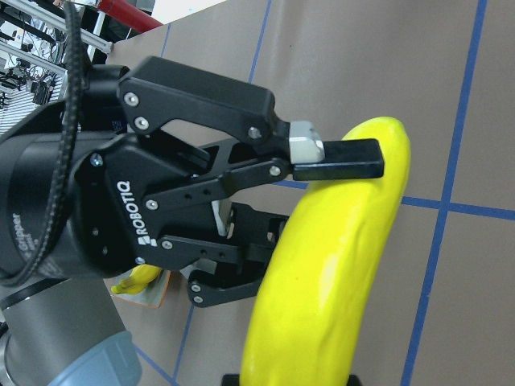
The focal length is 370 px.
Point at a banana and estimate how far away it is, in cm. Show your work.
Pixel: (319, 277)
Edge pixels: (279, 240), (376, 269)
Size in pixels = √((376 − 279)² + (269 − 240)²) = 101 px
True size ≈ 3.8 cm
Distance = focal length × true size ÷ size in pixels = 370 × 3.8 ÷ 101 = 13.9 cm
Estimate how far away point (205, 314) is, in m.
0.671
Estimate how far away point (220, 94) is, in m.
0.125
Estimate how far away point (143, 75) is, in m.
0.125
